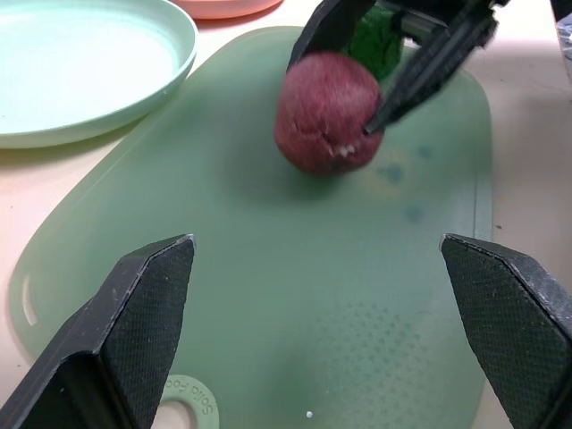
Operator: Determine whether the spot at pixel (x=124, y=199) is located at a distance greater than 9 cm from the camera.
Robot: Yes.
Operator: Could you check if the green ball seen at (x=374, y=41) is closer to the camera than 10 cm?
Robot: No.
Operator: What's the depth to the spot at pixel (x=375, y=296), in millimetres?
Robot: 163 mm.
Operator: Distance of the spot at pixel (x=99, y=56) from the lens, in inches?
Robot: 10.9 in.
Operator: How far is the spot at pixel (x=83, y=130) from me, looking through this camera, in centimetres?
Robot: 20.2 cm.
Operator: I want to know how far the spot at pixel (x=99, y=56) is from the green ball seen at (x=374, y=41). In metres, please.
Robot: 0.212 m.
